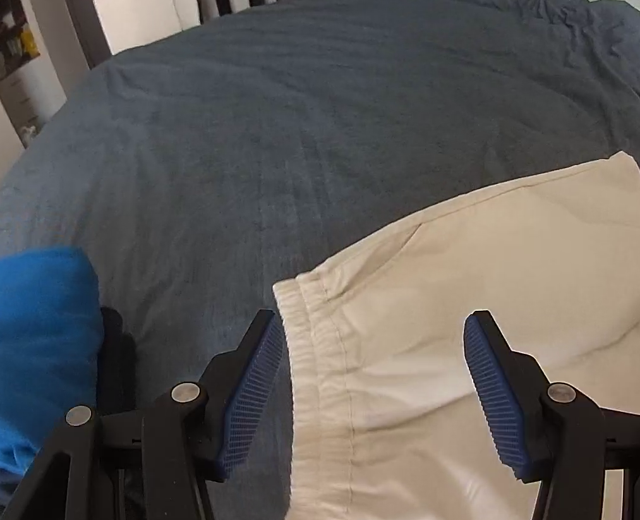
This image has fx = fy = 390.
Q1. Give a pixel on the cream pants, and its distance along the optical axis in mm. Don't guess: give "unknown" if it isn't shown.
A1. (483,259), 287 mm

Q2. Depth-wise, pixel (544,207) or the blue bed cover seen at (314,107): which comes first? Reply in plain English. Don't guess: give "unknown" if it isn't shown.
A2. Checking pixel (544,207) against the blue bed cover seen at (314,107), the one with less depth is pixel (544,207).

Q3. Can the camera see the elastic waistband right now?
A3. Yes.

